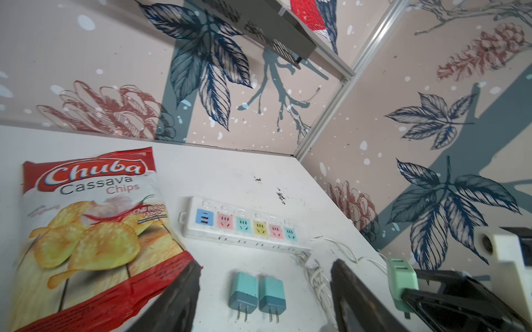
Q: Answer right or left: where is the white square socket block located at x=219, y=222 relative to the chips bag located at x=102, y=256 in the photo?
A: right
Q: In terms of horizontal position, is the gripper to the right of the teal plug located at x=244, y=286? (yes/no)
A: yes
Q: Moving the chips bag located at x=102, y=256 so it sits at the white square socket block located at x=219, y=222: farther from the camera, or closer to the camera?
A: farther
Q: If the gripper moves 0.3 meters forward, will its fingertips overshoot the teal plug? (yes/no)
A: yes
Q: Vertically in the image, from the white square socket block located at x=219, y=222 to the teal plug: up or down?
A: down
